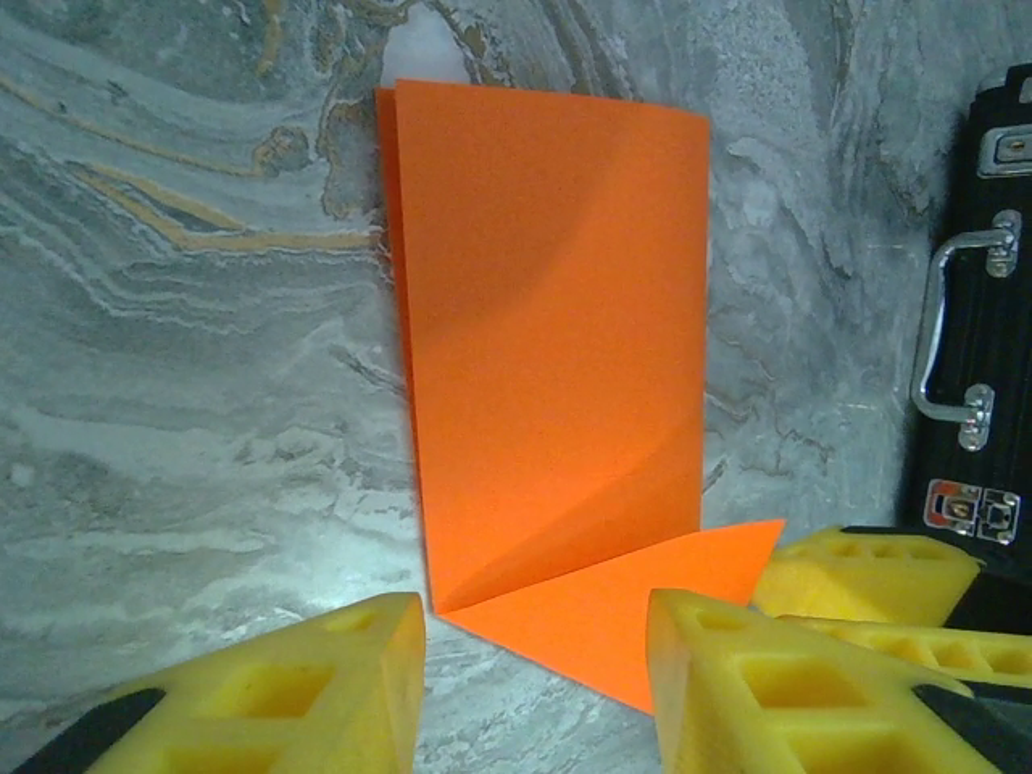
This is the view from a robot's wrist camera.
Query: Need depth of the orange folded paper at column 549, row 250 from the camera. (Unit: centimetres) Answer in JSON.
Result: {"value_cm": 13.8}
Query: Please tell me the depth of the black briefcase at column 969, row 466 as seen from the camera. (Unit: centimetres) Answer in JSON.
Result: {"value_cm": 34.2}
